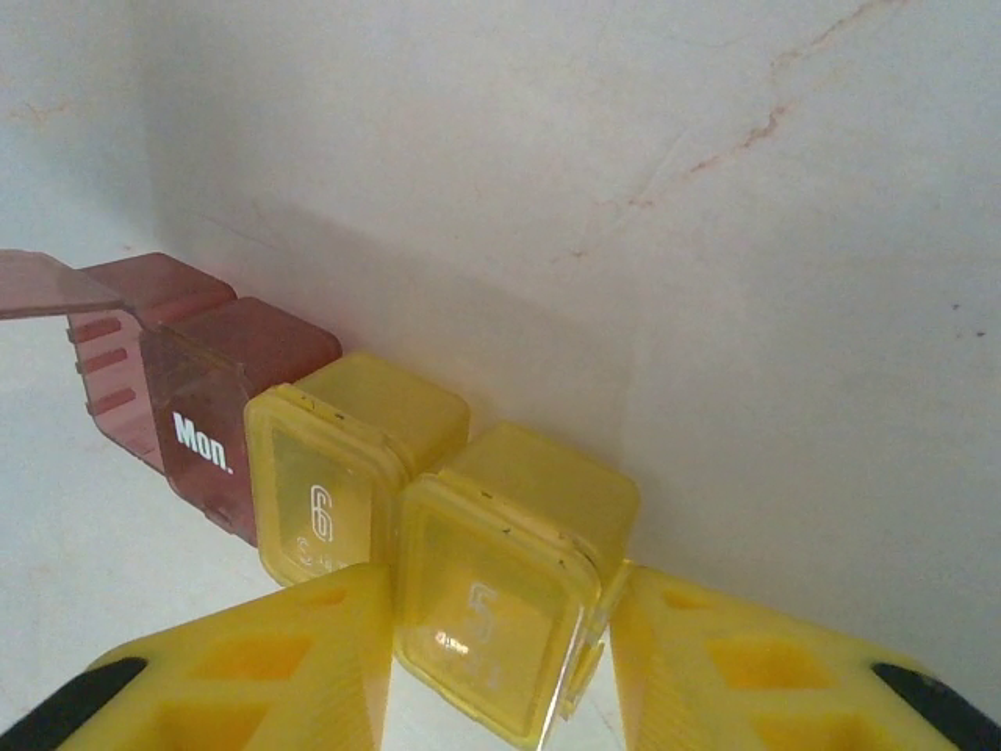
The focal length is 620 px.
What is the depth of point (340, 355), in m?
0.117
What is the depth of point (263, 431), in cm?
9.2
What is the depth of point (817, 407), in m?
0.084
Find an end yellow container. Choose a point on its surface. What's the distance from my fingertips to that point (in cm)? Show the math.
Where the fingertips would meet: pixel (506, 595), depth ≈ 9.4 cm
End yellow container: pixel (338, 438), depth ≈ 8.7 cm
Ahead = object depth − fingertip depth = 8.7 − 9.4 = -0.7 cm
Right of the fingertips ≈ -2.4 cm
Down from the fingertips ≈ -2.5 cm
Distance = √(ahead² + right² + down²) = √((-0.7)² + (-2.4)² + (-2.5)²) = 3.5 cm
